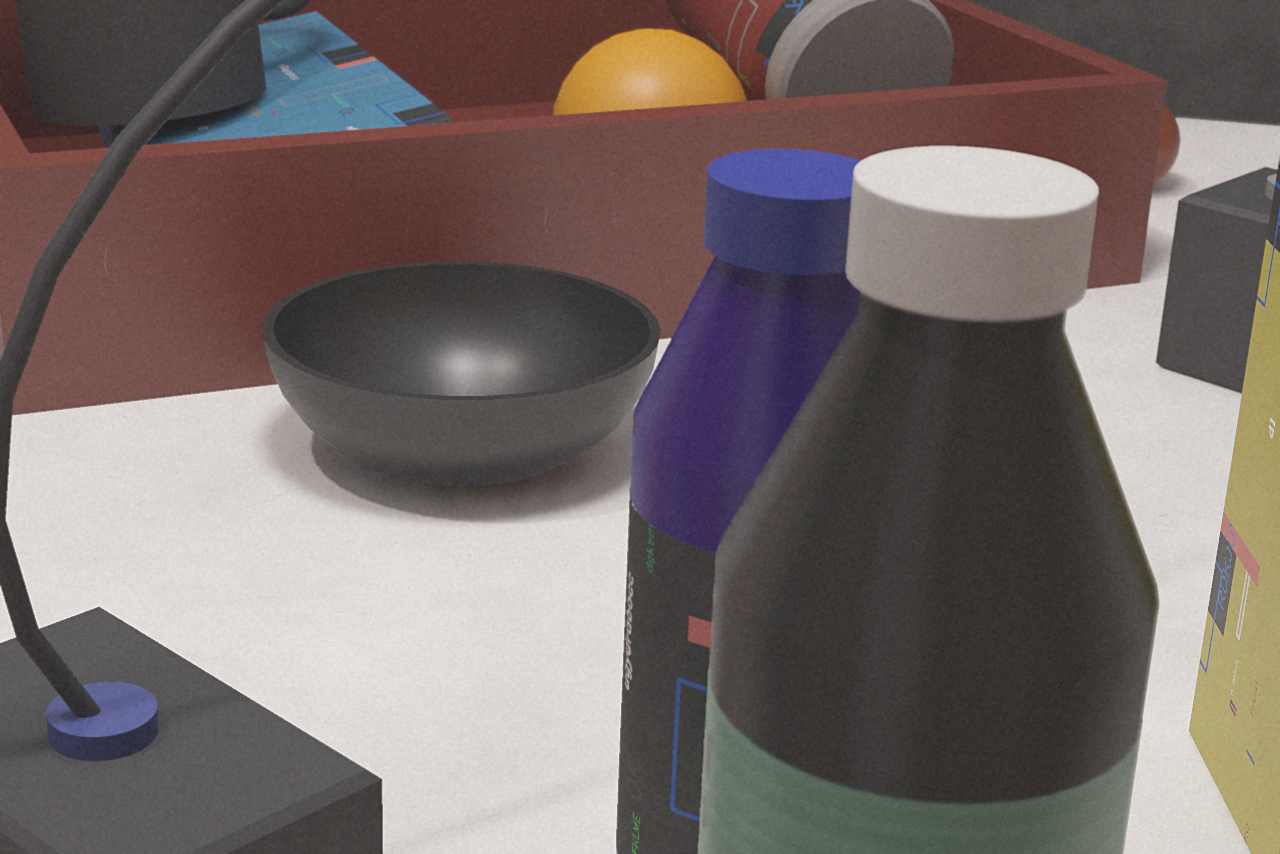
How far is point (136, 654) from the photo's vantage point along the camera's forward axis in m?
0.42

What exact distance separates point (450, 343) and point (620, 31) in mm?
362

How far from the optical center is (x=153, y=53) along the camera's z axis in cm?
73.5

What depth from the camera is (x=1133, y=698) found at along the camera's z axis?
27.8 cm

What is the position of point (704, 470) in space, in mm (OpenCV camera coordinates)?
(11, 7, 365)

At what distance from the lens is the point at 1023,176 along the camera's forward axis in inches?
10.64

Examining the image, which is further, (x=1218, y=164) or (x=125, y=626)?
(x=1218, y=164)

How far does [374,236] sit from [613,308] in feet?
0.26

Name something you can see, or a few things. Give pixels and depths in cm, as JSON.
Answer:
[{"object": "bowl", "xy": [461, 354], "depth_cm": 65.8}]

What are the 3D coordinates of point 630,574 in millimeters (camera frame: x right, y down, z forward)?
(-2, 27, 391)

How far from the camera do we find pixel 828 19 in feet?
2.51

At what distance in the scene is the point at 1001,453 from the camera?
264 millimetres

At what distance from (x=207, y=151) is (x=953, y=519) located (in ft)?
1.36

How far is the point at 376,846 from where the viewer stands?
391 millimetres

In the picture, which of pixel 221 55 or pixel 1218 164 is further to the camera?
pixel 1218 164

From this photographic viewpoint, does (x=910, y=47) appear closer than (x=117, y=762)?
No

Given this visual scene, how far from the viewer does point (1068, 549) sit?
0.27 meters

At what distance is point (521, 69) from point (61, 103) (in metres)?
0.27
